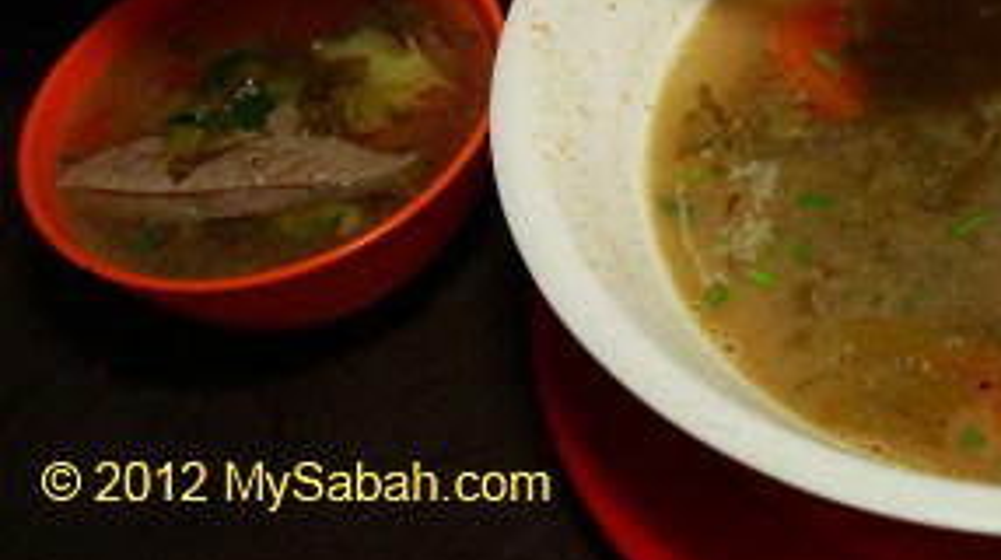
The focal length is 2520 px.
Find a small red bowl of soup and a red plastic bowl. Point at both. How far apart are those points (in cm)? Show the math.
Small red bowl of soup: at (267, 127), depth ≈ 57.4 cm
Red plastic bowl: at (327, 267), depth ≈ 52.2 cm
Offset across the image ≈ 3.5 cm
Depth offset = 57.4 − 52.2 = 5.2 cm
Total distance = √(offset across the image² + depth offset²) = √(3.5² + 5.2²) = 6.3 cm
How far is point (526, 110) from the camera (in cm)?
49.9
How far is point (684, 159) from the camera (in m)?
0.538
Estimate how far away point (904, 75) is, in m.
0.560
